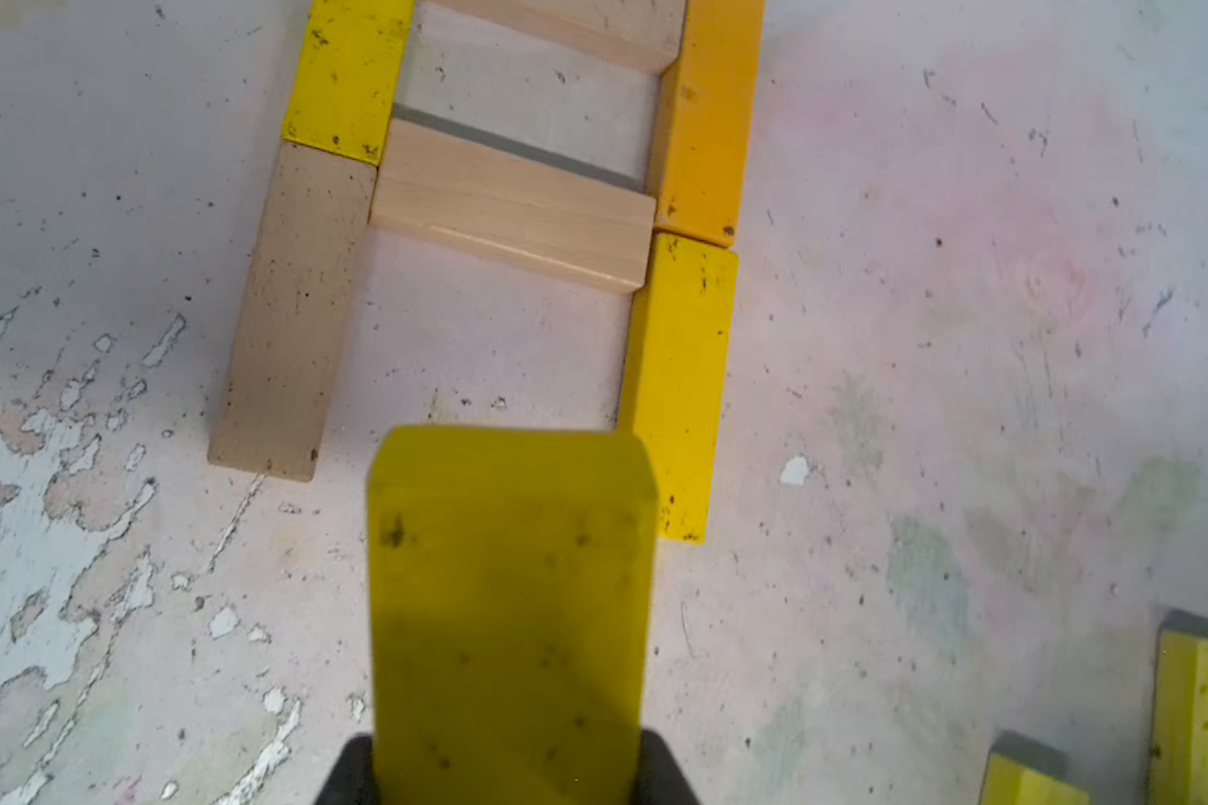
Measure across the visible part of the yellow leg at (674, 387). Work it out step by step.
Actual size: about 3.3 cm
Edges: (623, 381), (722, 393)
Size in the image = sqrt((722 - 623)^2 + (393 - 381)^2) = 100 px
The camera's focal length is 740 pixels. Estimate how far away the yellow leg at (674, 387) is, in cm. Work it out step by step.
Distance = focal length * actual size / size in the image = 740 * 3.3 / 100 = 24.4 cm
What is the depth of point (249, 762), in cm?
20.6
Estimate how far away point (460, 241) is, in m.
0.229
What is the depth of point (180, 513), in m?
0.210
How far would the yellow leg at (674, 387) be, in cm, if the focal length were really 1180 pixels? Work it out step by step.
Distance = focal length * actual size / size in the image = 1180 * 3.3 / 100 = 38.9 cm
